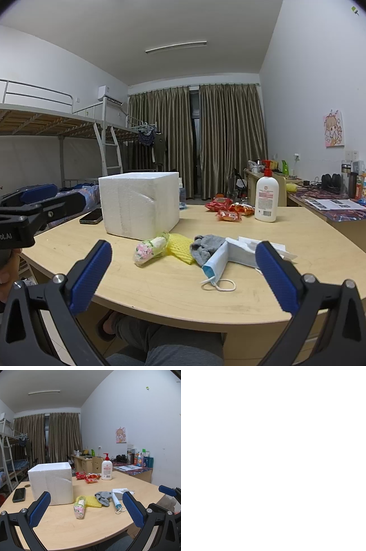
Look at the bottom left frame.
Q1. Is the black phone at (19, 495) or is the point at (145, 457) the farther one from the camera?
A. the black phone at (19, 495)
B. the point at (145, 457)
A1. B

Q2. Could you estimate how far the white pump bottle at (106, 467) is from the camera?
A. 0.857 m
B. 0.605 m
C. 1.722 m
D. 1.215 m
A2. B

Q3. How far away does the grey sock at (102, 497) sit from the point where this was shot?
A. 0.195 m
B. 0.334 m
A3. B

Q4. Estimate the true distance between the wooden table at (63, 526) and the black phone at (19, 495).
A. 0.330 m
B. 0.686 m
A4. A

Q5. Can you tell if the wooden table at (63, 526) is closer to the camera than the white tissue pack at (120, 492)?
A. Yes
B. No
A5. A

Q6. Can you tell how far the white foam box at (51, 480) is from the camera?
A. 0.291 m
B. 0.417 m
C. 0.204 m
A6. A

